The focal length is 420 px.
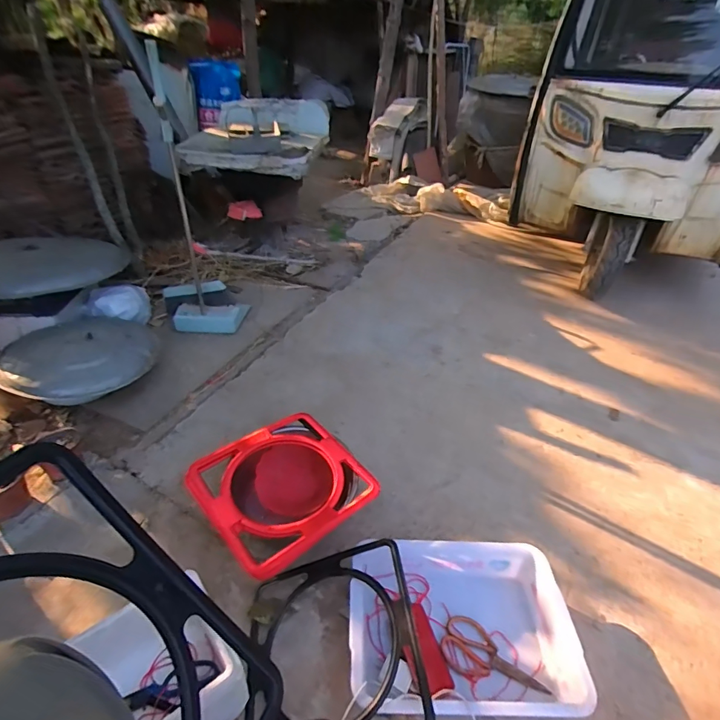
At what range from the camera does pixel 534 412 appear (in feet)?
4.68

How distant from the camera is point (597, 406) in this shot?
144.1cm

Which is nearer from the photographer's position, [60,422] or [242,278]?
[60,422]

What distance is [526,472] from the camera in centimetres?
120.7

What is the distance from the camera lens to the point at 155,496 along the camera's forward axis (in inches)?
44.06

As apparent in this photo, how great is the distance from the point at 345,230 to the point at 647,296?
1.77 metres

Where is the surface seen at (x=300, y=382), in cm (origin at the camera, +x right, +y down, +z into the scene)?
(-21.3, 8.1, 151.0)

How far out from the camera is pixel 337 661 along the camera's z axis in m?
0.84

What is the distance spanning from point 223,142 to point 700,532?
2.70 metres

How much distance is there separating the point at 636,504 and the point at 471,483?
44.6 centimetres

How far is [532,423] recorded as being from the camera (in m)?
1.38

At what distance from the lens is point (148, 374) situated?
141.6cm

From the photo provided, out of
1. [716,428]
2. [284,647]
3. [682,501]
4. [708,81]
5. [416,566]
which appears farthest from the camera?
[708,81]

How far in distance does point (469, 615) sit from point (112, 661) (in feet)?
2.31

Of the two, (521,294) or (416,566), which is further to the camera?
(521,294)

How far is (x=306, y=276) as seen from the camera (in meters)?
2.22

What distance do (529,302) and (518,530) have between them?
4.212 ft

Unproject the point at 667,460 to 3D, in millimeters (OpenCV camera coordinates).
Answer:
(942, 309, 1297)

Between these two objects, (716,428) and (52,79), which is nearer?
(716,428)

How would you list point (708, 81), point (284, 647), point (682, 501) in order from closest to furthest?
point (284, 647)
point (682, 501)
point (708, 81)

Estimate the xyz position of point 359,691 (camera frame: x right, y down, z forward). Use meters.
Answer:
(-0.002, 0.550, 0.702)

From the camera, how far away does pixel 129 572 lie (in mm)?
358

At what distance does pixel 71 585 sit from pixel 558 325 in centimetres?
194.1
